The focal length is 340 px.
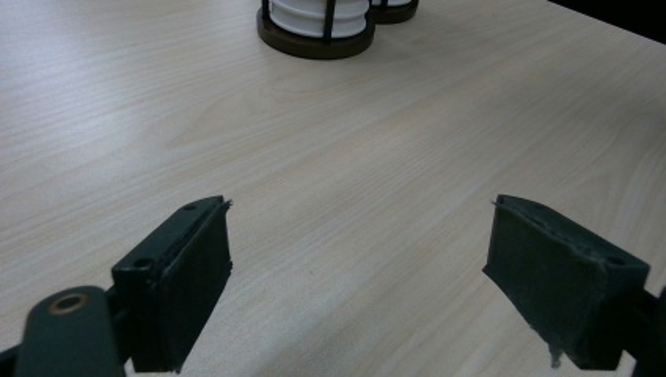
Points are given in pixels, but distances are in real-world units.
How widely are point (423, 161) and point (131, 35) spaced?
25.4 centimetres

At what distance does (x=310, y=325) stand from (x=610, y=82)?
35.6 cm

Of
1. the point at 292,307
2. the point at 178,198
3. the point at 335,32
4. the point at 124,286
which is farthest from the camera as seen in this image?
the point at 335,32

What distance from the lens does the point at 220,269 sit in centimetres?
9.1

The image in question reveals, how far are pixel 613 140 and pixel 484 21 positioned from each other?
0.206 metres

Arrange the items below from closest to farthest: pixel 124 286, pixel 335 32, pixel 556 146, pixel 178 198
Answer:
pixel 124 286 < pixel 178 198 < pixel 556 146 < pixel 335 32

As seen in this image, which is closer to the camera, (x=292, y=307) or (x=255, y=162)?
(x=292, y=307)

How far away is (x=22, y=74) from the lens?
0.226 metres

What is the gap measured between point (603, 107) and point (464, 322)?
251 mm

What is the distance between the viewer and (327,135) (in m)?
0.218

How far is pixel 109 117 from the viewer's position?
0.679 ft

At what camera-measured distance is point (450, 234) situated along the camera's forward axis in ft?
0.575

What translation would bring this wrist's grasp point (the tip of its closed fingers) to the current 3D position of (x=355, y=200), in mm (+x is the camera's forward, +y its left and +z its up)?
(70, -2, 1)

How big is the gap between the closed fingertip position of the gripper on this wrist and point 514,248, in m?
0.047

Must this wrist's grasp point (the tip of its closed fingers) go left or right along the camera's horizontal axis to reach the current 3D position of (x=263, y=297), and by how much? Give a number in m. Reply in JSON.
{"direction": "left", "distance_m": 0.039}

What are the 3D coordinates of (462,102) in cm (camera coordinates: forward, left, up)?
(26.2, -10.0, 6.7)

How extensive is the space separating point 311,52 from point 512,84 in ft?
0.570

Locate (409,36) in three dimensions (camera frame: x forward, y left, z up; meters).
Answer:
(0.331, -0.074, 0.148)

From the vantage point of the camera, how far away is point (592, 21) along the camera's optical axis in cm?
42.4

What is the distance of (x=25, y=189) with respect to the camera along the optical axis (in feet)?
0.543

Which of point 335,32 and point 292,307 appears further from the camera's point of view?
point 335,32

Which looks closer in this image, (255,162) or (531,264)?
(531,264)

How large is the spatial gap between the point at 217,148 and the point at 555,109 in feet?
0.851

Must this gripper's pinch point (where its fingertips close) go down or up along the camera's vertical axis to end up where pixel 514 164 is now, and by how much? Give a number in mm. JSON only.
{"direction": "up", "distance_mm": 24}

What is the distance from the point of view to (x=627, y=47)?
377mm

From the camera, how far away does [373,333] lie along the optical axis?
13.7 centimetres

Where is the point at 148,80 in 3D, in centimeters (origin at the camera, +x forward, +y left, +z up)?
(23.7, 12.9, 7.6)
